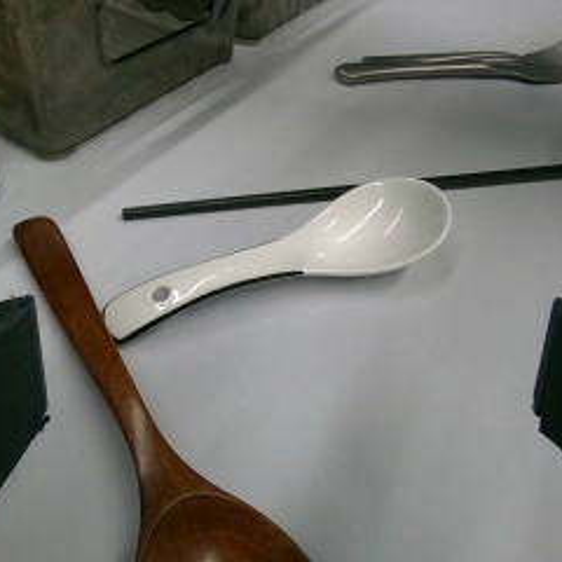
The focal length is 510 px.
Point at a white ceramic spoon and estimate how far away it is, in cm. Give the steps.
Position in the image: (333, 235)
Endpoints: (124, 293), (450, 209)
Span in the image = sqrt((450 - 124)^2 + (293 - 209)^2) = 337 px
Real span: about 12.5 cm
Depth = focal length * real span / span in the image = 510 * 12.5 / 337 = 18.9 cm
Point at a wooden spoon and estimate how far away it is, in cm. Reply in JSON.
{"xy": [134, 410], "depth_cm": 13.6}
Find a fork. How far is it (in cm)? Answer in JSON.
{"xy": [549, 52], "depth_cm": 36.6}
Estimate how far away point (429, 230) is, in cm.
19.1
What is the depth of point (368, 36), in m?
0.36
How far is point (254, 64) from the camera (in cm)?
30.8
